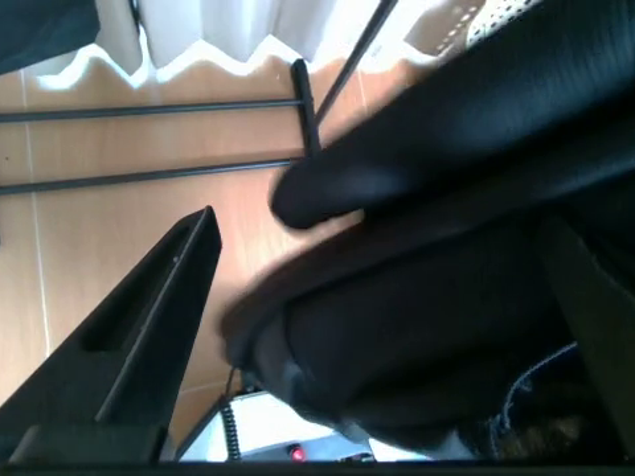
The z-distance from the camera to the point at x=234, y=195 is 114.3 cm.
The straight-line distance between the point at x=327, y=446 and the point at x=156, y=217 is 66.1 cm.
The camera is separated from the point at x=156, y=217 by 108.7 cm.
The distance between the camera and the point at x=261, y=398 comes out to 83.2 cm.
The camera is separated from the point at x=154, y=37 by 96.8 cm.
